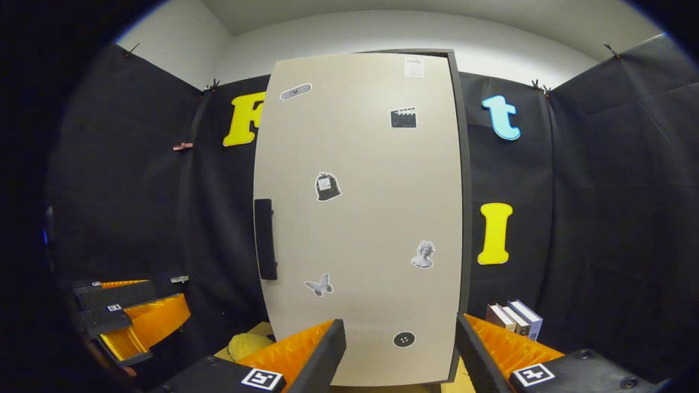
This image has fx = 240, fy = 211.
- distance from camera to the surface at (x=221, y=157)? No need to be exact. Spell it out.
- eighty-three centimetres
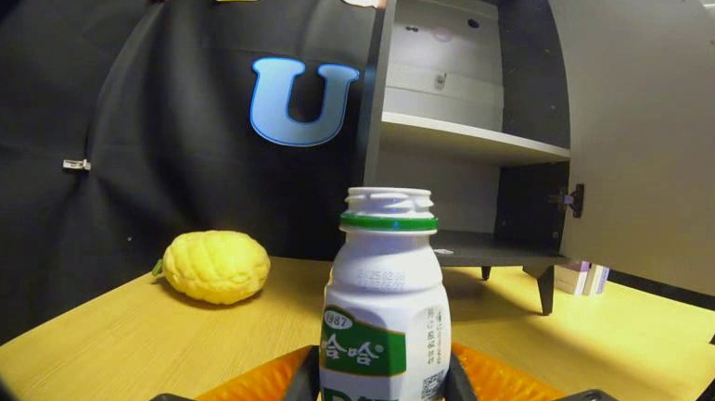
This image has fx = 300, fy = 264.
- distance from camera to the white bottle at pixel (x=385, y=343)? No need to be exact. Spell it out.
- nine centimetres
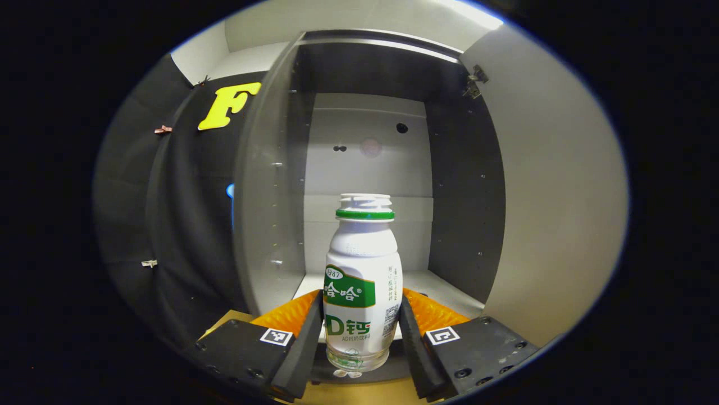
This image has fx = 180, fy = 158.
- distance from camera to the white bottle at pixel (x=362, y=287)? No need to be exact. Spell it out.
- nine centimetres
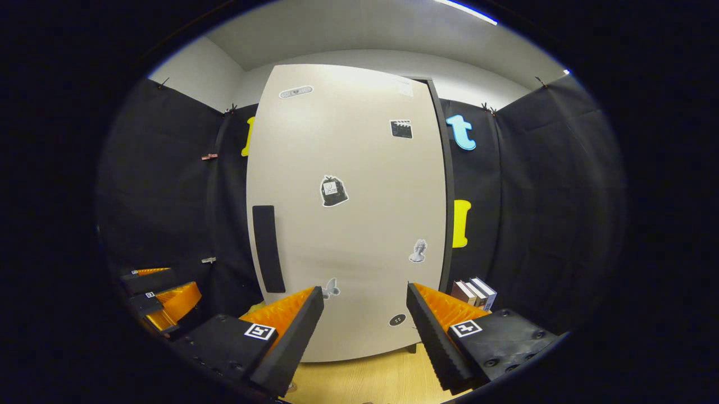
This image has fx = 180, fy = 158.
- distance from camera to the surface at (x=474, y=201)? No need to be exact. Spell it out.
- twenty-four centimetres
